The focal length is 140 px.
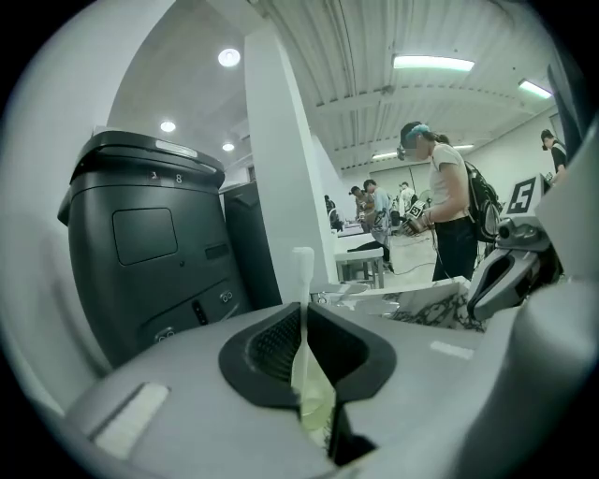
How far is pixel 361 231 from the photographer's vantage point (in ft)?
7.53

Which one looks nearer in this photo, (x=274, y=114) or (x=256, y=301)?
(x=274, y=114)

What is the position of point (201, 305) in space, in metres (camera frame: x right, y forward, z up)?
(-0.283, 0.331, -0.194)

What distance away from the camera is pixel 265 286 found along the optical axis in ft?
2.38

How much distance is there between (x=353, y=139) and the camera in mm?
2932

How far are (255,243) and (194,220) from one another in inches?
15.18

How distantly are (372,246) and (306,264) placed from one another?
0.97 meters

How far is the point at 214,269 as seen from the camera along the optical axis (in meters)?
0.41

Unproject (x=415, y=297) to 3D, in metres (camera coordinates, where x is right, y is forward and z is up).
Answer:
(0.317, 0.313, -0.169)

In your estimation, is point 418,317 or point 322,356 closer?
point 322,356

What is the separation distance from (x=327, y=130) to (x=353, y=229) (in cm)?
202.9

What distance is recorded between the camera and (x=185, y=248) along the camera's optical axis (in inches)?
12.76

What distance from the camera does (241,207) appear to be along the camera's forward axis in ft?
2.39

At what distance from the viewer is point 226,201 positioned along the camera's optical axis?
74.4 centimetres

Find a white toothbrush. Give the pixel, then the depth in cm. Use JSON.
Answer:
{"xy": [302, 280], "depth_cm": 10.7}

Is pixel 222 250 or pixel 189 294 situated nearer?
pixel 189 294

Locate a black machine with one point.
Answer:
(151, 244)

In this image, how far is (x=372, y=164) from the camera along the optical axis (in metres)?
4.24

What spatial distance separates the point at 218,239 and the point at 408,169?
6112 millimetres
